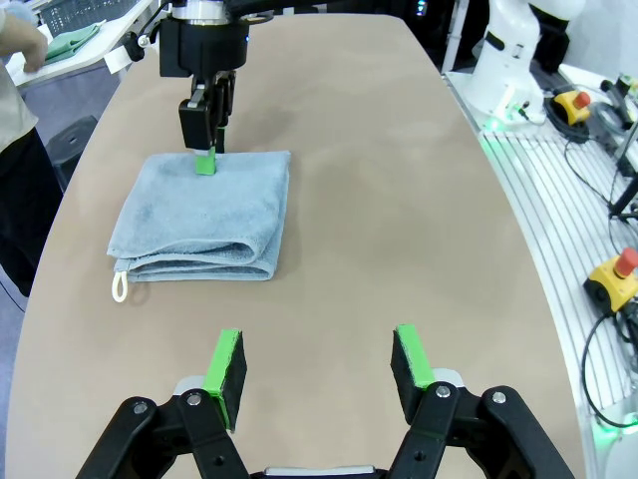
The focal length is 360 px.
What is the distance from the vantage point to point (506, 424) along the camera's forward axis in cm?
8.2

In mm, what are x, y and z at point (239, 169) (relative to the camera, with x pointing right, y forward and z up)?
(-92, 412, 91)

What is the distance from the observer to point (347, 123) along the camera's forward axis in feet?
1.601

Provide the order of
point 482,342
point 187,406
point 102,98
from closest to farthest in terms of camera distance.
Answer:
point 187,406 → point 482,342 → point 102,98

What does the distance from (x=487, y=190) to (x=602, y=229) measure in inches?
15.55

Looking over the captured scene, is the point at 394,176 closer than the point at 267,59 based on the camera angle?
Yes

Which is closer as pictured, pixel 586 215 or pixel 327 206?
pixel 327 206

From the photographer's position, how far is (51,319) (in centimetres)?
32.0

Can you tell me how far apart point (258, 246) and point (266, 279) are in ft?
0.112

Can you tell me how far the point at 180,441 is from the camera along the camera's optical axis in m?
0.093

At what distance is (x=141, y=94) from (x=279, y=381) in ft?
1.751

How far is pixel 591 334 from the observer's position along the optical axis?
0.451 m

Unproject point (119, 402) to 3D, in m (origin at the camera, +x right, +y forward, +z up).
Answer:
(-0.185, 0.280, -0.145)

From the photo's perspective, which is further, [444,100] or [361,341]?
[444,100]

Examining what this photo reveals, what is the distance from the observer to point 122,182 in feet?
1.404

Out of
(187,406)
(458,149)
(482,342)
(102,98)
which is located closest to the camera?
(187,406)

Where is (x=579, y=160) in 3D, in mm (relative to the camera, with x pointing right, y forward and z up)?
(621, 684, 205)

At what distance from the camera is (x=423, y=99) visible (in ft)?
1.731

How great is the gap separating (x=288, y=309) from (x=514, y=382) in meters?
0.231

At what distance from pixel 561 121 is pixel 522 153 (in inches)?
8.63

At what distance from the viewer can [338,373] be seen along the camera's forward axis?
0.304 m

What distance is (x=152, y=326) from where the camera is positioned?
0.324 m

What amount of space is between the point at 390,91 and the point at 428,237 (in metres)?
0.283
